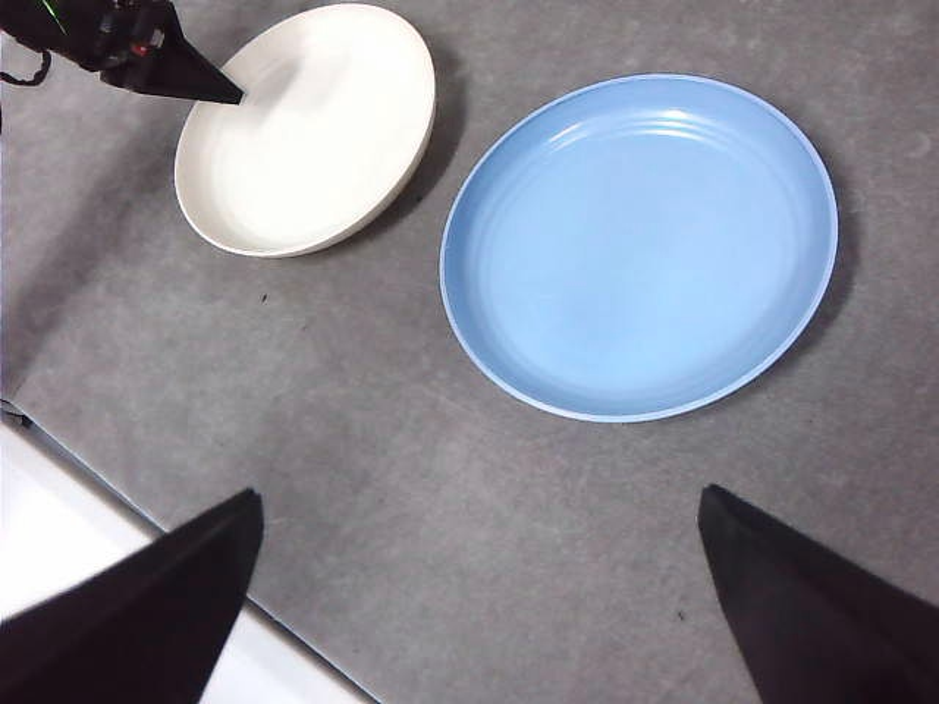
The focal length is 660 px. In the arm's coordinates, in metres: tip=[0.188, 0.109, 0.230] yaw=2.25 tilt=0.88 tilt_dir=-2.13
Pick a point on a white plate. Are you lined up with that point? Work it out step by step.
White plate: pixel (301, 125)
Where the gripper would land if lowered vertically: (651, 604)
Offset right in the picture ≈ -0.206 m
Offset up in the picture ≈ 0.323 m
Picture right, in the arm's axes = (cos(yaw), sin(yaw)) = (cos(2.25), sin(2.25)) = (-0.628, 0.778)
Picture up, in the arm's axes = (-sin(yaw), cos(yaw)) = (-0.778, -0.628)
Move = offset right × picture right + offset up × picture up = -0.206 × (-0.628, 0.778) + 0.323 × (-0.778, -0.628) = (-0.122, -0.363) m
New position = tip + move = (0.188, 0.109) + (-0.122, -0.363) = (0.066, -0.254) m
Distance to move = √((-0.122)² + (-0.363)²) = 0.383 m
Lined up (within 0.02 m)? 0.383 ≥ 0.02, so no
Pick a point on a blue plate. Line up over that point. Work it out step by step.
Blue plate: pixel (640, 242)
Where the gripper would land if lowered vertically: (651, 604)
Offset right in the picture ≈ 0.015 m
Offset up in the picture ≈ 0.183 m
Picture right, in the arm's axes = (cos(yaw), sin(yaw)) = (cos(2.25), sin(2.25)) = (-0.628, 0.778)
Picture up, in the arm's axes = (-sin(yaw), cos(yaw)) = (-0.778, -0.628)
Move = offset right × picture right + offset up × picture up = 0.015 × (-0.628, 0.778) + 0.183 × (-0.778, -0.628) = (-0.152, -0.103) m
New position = tip + move = (0.188, 0.109) + (-0.152, -0.103) = (0.036, 0.006) m
Distance to move = √((-0.152)² + (-0.103)²) = 0.184 m
Lined up to begin with (within 0.02 m)? 0.184 ≥ 0.02, so no
